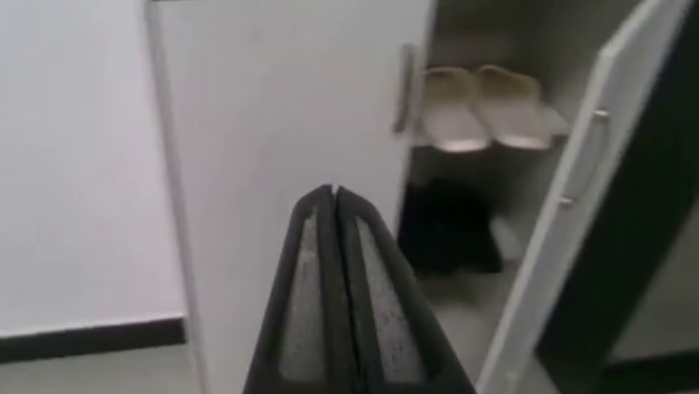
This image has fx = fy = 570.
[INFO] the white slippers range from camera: 0.691 m
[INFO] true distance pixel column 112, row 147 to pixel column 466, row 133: 0.464 m
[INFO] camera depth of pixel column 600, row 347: 0.880 m
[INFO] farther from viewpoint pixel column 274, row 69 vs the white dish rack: no white dish rack in view
